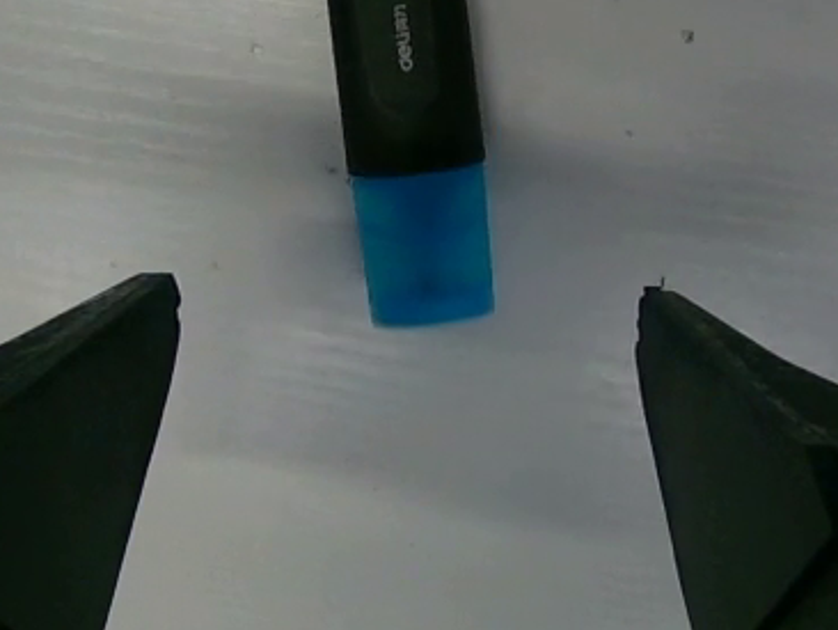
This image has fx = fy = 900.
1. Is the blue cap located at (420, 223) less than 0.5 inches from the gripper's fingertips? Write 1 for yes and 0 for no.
0
